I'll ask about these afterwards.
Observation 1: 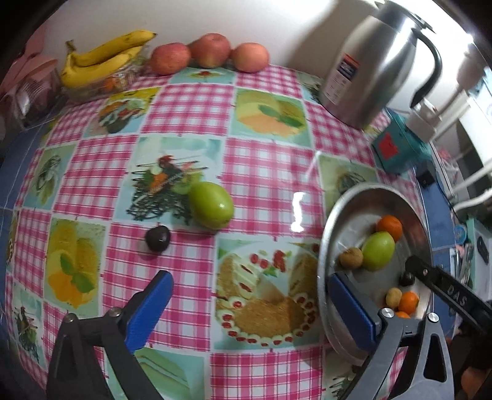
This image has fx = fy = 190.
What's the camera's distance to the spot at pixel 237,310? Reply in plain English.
About 7 inches.
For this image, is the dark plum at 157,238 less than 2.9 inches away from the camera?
no
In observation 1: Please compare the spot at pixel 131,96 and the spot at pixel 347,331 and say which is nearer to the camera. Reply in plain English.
The spot at pixel 347,331.
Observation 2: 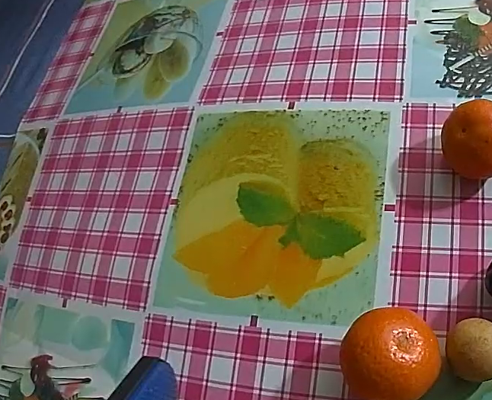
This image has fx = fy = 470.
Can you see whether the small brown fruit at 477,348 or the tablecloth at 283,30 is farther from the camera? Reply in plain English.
The tablecloth is the farther one.
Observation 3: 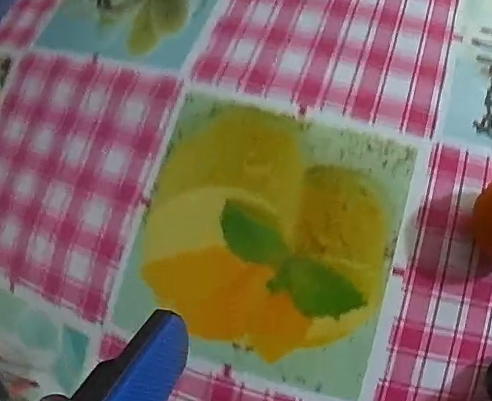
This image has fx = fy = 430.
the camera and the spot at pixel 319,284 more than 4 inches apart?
yes
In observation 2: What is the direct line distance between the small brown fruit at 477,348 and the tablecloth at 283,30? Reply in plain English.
Close to 9 inches.
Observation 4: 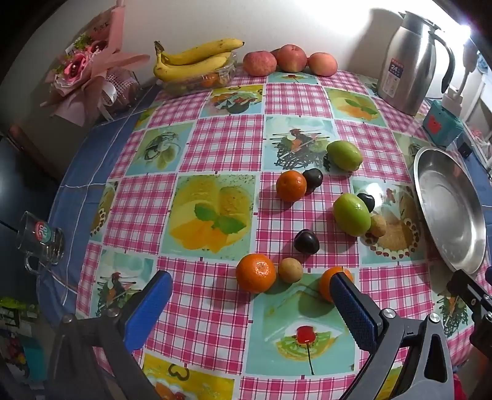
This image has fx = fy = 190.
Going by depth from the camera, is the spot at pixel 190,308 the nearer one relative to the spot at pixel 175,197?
yes
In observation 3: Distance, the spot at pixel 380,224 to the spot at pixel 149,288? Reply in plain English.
I get 4 inches.
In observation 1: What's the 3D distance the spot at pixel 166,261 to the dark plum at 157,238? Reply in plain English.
1 inch
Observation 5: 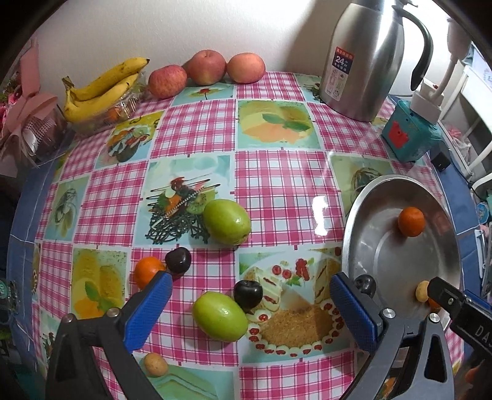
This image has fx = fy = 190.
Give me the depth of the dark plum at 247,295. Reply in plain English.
Roughly 6 inches from the viewpoint.
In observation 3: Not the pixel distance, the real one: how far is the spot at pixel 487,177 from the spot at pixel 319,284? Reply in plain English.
Around 4 inches.
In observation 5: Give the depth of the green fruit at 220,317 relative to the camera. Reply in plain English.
Close to 5 inches.
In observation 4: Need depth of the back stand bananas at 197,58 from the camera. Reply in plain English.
The depth is 13 inches.
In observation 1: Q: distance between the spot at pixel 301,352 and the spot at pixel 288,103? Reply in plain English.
The distance is about 14 inches.
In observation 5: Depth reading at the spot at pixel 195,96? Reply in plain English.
Somewhere near 12 inches.
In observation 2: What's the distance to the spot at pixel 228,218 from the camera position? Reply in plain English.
10 inches from the camera.
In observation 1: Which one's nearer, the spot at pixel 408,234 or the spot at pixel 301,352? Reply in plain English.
The spot at pixel 301,352 is closer to the camera.
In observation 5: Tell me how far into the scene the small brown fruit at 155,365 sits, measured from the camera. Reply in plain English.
It's about 5 inches away.
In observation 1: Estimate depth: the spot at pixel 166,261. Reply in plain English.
Close to 7 inches.
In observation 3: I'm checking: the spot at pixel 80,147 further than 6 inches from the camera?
yes
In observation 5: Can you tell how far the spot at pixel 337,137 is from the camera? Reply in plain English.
Estimated at 10 inches.
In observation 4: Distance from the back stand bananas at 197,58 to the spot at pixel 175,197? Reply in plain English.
Around 14 inches, point to point.
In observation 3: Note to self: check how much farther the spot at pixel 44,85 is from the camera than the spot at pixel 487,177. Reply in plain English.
About 2 inches.
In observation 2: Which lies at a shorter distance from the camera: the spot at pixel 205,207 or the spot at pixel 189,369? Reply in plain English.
The spot at pixel 189,369 sits closer.
